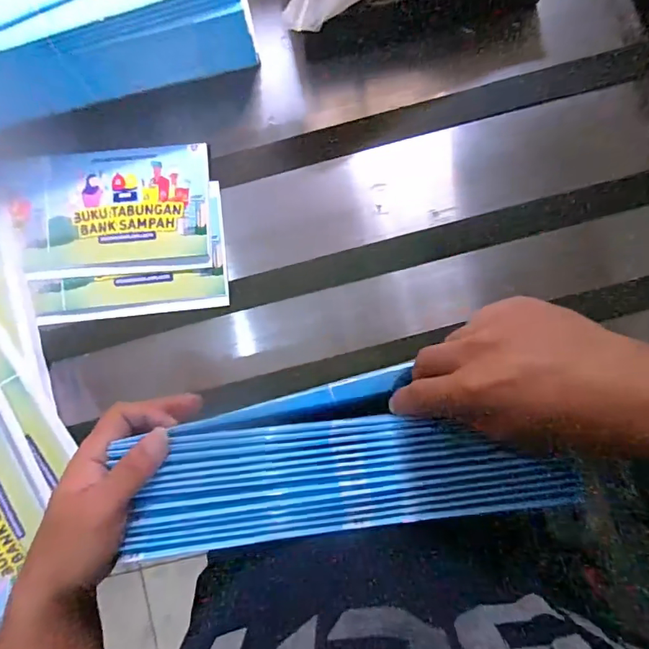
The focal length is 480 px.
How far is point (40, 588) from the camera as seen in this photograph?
295 mm

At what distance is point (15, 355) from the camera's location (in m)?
0.41

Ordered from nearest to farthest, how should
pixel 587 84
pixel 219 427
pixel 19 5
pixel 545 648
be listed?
pixel 545 648, pixel 219 427, pixel 19 5, pixel 587 84

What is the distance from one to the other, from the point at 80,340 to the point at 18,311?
0.07 metres

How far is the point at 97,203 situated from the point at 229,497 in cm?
29.5

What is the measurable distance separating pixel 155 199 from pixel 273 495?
284mm

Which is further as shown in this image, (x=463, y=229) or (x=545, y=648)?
(x=463, y=229)

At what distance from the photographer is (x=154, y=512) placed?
0.32 meters

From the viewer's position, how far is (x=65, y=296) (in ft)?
1.44

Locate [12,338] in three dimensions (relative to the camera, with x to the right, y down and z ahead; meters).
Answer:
(-0.274, 0.012, 0.418)

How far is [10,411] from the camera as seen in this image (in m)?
0.40

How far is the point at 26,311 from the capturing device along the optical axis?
16.79 inches

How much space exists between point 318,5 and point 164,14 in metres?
0.12

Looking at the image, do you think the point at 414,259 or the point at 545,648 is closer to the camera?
the point at 545,648

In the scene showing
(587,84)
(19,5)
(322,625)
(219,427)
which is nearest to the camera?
(322,625)

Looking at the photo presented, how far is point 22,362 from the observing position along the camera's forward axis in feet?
1.35

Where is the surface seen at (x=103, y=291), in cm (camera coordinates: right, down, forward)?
(-20.3, -3.0, 43.7)

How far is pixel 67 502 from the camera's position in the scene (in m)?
0.31

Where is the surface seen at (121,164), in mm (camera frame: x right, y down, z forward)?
(-189, -150, 444)

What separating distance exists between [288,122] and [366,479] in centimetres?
36.2

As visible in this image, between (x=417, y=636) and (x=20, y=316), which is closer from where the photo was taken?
(x=417, y=636)

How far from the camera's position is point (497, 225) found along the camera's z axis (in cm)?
42.6

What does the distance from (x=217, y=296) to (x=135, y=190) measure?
0.12 metres
